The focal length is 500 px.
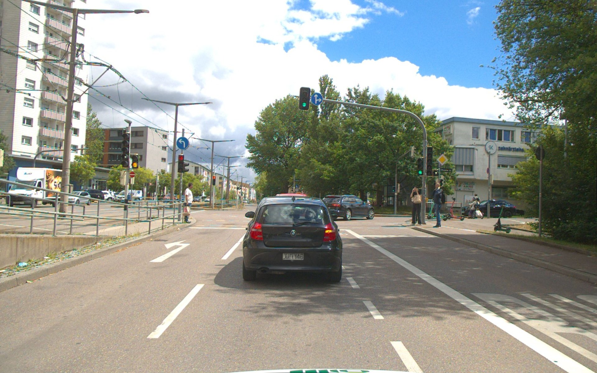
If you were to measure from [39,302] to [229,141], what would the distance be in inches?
2837

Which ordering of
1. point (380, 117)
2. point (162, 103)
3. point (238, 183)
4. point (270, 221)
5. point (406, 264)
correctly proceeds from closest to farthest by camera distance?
point (270, 221)
point (406, 264)
point (162, 103)
point (380, 117)
point (238, 183)

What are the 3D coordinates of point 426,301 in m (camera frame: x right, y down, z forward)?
(1.80, 1.63, 7.32)

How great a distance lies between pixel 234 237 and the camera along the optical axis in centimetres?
1661

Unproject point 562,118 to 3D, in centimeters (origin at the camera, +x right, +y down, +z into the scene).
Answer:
(565, -136, 1096)

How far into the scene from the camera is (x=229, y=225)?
75.2ft

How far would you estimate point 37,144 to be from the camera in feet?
255

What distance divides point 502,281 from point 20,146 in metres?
80.5

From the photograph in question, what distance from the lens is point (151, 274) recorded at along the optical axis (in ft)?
29.8

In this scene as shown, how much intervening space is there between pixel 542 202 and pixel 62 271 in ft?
49.8

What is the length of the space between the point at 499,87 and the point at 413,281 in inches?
461

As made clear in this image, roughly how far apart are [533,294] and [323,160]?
58058 mm

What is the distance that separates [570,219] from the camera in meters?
17.4

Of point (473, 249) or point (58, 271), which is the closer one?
point (58, 271)

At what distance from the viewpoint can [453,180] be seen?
2102 inches

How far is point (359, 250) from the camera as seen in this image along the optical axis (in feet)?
43.8

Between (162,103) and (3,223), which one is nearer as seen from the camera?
(3,223)

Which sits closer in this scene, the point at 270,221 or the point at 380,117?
the point at 270,221

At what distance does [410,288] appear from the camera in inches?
322

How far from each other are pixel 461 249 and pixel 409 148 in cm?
3800

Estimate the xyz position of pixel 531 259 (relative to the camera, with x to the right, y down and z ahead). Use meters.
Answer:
(5.30, 1.69, 11.69)

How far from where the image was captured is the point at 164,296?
23.5 ft

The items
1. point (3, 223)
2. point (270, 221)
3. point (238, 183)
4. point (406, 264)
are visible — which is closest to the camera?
point (270, 221)
